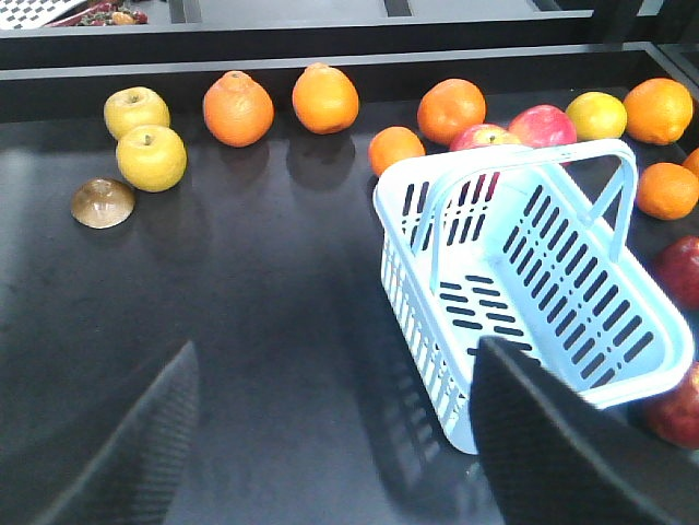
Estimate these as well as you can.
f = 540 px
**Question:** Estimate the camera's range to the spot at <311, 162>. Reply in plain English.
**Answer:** The z-distance from the camera to the spot at <311, 162> is 738 mm.

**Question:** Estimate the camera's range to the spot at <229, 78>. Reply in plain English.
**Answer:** The z-distance from the camera to the spot at <229, 78> is 703 mm.

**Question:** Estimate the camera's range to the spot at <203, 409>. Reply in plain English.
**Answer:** The z-distance from the camera to the spot at <203, 409> is 502 mm.

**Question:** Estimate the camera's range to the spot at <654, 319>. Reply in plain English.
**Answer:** The z-distance from the camera to the spot at <654, 319> is 440 mm.

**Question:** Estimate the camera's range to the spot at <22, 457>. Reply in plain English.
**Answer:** The z-distance from the camera to the spot at <22, 457> is 78 mm.

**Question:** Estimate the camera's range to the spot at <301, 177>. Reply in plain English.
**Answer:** The z-distance from the camera to the spot at <301, 177> is 717 mm.

